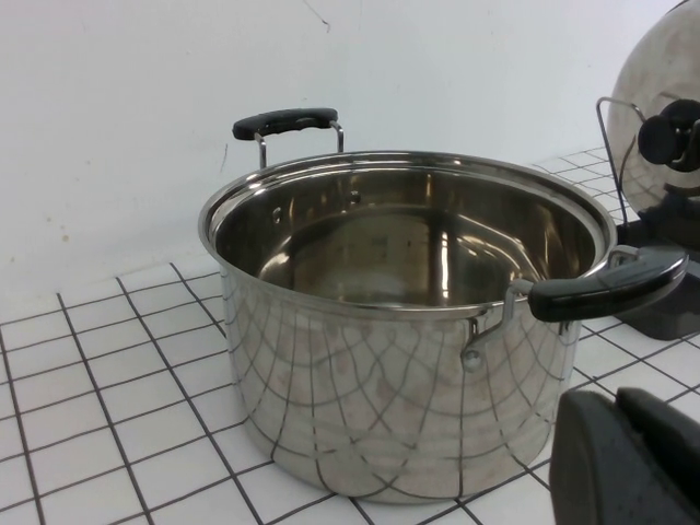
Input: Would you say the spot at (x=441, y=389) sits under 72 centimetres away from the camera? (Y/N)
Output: Y
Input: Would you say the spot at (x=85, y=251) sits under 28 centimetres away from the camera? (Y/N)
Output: N
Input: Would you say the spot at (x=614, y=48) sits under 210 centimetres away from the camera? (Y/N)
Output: Y
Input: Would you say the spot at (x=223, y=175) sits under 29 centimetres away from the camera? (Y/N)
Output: N
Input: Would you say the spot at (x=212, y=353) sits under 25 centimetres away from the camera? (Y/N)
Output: N
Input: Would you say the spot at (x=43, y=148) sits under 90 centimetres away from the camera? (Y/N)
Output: Y
